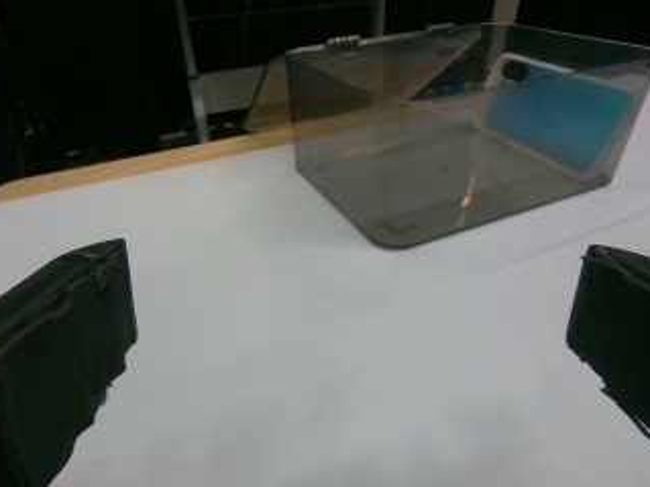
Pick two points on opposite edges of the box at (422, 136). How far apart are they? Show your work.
True span ≈ 25.4 cm
Edges: (297, 152), (638, 109)
Span in the image = √((638 − 297)² + (152 − 109)²) = 344 px
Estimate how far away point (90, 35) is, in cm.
148.1
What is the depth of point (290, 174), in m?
0.395
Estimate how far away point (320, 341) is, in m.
0.230
